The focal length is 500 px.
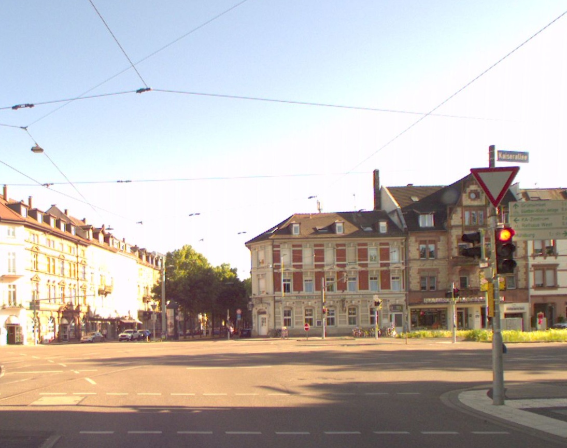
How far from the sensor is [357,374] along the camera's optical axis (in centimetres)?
1484

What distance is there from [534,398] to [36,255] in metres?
58.5

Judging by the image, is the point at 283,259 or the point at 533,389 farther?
the point at 283,259

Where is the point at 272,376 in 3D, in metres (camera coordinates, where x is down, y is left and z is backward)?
(4.10, 0.27, -13.75)

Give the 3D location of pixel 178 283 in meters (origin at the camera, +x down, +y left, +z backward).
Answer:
(7.48, 13.80, -65.30)

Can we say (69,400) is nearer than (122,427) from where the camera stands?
No

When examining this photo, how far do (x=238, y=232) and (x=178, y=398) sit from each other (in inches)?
557

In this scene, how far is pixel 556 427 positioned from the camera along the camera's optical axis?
313 inches

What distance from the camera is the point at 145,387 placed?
11063 millimetres

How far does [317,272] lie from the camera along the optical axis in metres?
60.5

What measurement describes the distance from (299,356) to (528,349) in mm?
11163

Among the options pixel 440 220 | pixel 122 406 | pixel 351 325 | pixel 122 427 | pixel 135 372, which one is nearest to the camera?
pixel 122 427

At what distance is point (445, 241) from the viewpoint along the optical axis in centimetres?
6454

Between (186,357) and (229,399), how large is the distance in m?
12.0

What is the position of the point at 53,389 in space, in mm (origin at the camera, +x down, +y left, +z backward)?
(3581, 5102, -10120)

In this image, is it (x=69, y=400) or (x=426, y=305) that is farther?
(x=426, y=305)

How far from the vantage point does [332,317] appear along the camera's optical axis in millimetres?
60197

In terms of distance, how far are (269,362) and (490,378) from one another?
23.2 ft

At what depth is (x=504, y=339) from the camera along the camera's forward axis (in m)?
31.9

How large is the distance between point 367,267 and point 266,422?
55.2m

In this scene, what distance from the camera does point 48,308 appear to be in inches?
2284

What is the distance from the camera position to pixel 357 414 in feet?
27.7

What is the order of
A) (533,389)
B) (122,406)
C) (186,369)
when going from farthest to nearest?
(186,369)
(533,389)
(122,406)
